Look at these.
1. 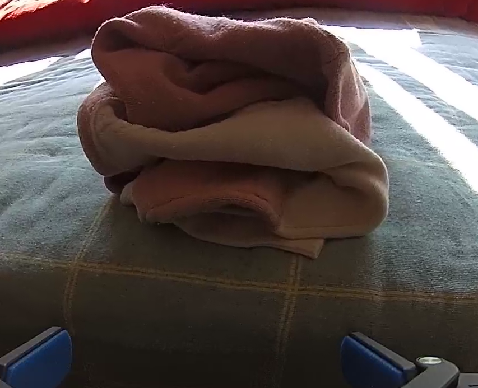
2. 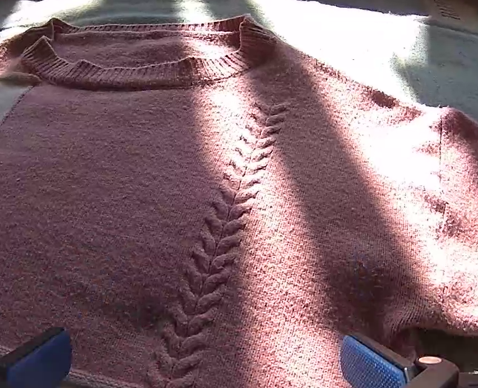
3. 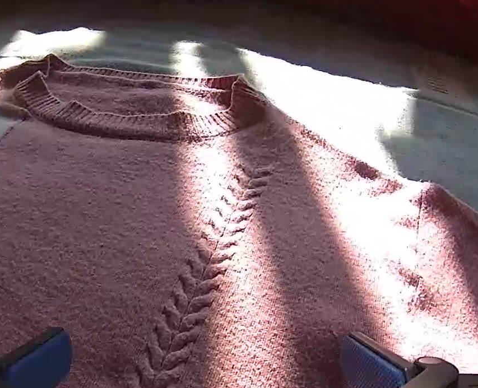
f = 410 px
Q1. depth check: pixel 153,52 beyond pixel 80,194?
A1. Yes

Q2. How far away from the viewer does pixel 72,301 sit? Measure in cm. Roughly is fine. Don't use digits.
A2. Nineteen centimetres

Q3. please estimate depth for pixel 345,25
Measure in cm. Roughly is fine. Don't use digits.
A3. Fifty-three centimetres

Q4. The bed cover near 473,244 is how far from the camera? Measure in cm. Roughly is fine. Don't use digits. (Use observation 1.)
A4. Twenty-eight centimetres

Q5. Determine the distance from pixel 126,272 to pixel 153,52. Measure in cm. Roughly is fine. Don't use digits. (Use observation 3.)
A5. Twenty-eight centimetres

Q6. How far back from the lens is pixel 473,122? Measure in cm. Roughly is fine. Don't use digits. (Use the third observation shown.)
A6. Forty-one centimetres

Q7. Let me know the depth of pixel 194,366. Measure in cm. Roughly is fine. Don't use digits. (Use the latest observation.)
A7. Eighteen centimetres

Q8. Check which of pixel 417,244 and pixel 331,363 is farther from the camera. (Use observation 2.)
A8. Pixel 417,244

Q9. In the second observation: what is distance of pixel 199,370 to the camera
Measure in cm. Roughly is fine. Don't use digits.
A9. Seventeen centimetres

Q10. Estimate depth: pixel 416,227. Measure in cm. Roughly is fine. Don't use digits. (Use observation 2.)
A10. Twenty-one centimetres

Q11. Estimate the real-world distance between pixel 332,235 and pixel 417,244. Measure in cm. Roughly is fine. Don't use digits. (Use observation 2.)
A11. Five centimetres

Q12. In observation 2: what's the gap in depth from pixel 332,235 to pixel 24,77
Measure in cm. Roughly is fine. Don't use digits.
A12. Nine centimetres

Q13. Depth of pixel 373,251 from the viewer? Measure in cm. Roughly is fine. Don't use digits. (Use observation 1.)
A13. Twenty-eight centimetres

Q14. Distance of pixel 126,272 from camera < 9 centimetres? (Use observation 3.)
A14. No

